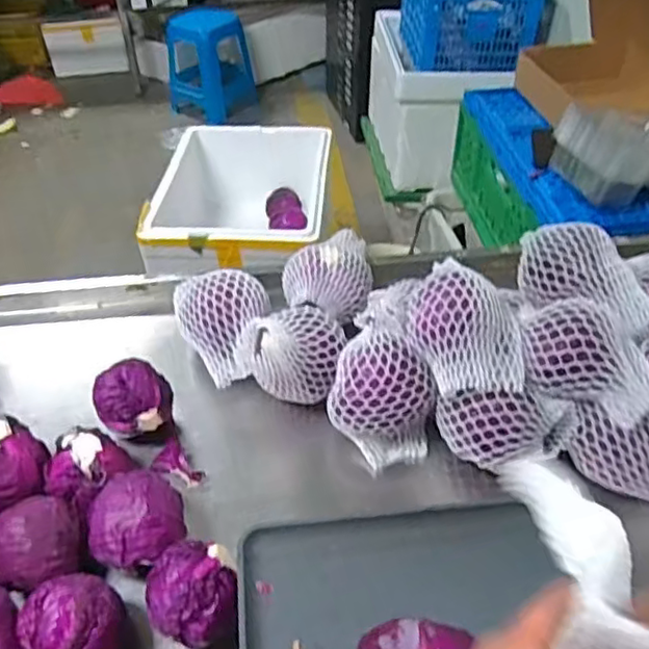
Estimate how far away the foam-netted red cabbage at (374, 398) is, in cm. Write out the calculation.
Edges: (376, 325), (376, 473)
Real size ≈ 19.1 cm
Size in pixels = 473 - 325 = 148 px
Focal length ≈ 660 px
Distance from the camera = focal length * real size / size in pixels = 660 * 19.1 / 148 = 85.2 cm
